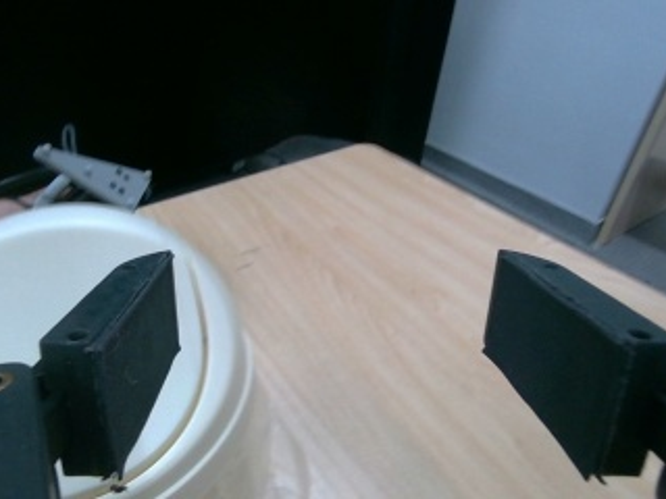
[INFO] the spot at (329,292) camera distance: 42.1 cm.
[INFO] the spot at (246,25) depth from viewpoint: 131.9 cm.
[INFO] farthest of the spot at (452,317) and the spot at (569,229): The spot at (569,229).
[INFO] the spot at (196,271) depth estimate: 17.1 cm.
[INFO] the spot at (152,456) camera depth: 13.7 cm.
